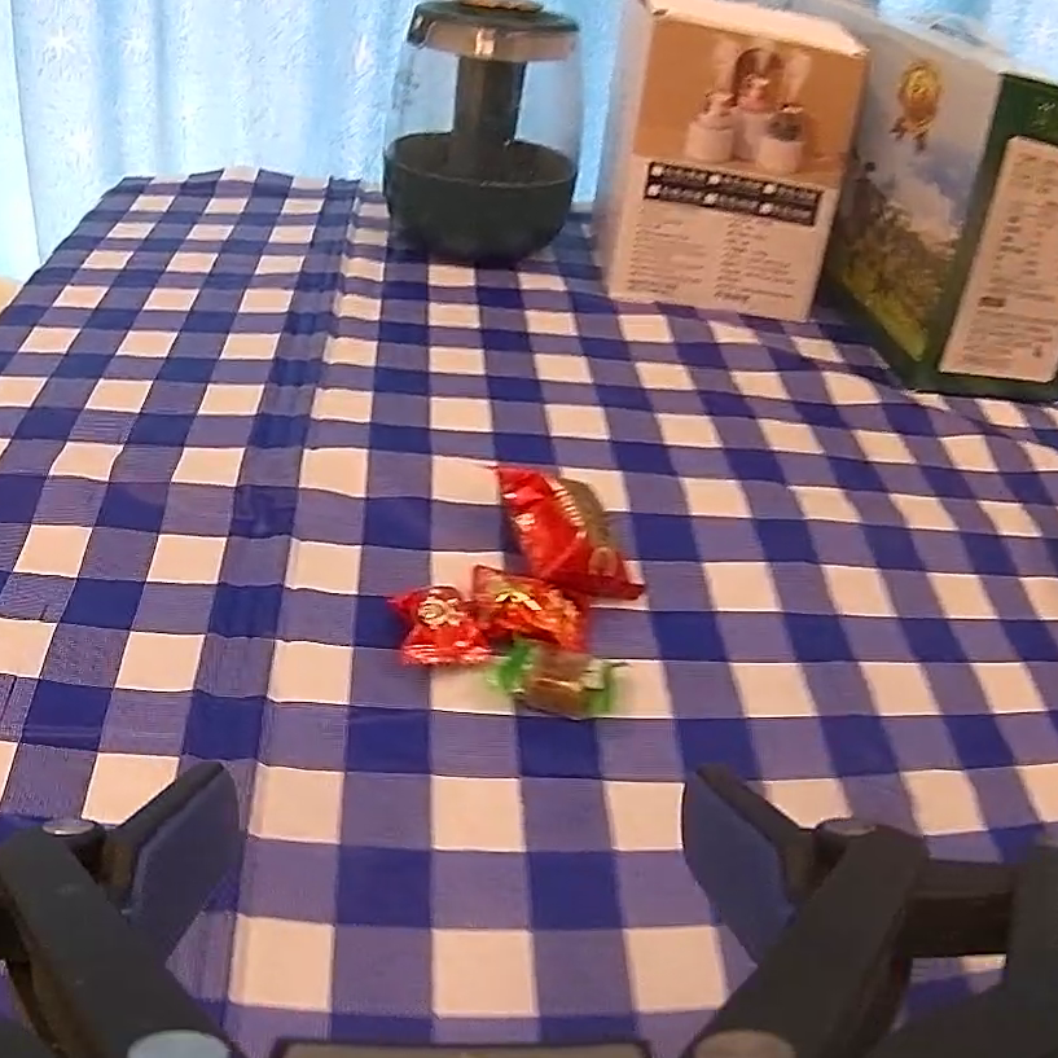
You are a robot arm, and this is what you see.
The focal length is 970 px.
Q: If this photo were printed and then turned round through a half circle, which side would the green box located at column 993, row 216 be on, left or right?
A: left
Q: Swinging the camera to the right, is the green box located at column 993, row 216 lost from view earlier or later than the middle of the current shot?
A: later
